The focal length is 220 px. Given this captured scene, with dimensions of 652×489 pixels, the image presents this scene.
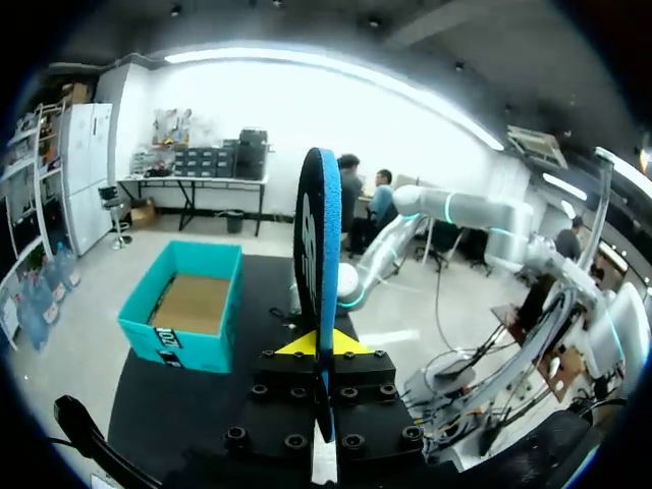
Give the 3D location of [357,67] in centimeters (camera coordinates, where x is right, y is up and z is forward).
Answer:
(38.7, 231.2, 198.1)

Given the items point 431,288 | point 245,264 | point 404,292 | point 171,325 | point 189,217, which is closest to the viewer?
point 171,325

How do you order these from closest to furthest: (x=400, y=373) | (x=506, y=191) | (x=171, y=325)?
(x=171, y=325) < (x=400, y=373) < (x=506, y=191)

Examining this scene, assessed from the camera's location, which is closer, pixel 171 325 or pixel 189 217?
pixel 171 325

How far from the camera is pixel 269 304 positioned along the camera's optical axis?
718mm

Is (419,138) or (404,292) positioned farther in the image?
(419,138)

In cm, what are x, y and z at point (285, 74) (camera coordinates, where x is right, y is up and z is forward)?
(-57.3, 246.1, 224.3)

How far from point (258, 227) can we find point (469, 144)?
4194 mm

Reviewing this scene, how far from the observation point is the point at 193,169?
2243 millimetres

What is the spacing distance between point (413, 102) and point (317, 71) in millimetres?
1610

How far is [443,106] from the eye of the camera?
2392 mm

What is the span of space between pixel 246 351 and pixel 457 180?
4.43 meters

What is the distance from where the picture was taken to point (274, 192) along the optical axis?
121.51 inches

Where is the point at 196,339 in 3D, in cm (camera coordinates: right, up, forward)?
(-27.2, -18.7, 36.1)

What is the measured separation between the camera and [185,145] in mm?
2120

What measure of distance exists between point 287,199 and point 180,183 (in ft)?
5.38

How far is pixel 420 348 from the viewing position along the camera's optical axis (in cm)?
162.3

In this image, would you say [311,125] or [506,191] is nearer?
[311,125]

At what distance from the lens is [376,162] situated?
3.13 m

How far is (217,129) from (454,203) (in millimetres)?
2814

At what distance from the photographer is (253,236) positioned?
109.65 inches

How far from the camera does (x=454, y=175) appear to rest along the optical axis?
3.47 meters

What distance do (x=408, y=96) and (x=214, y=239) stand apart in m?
3.64
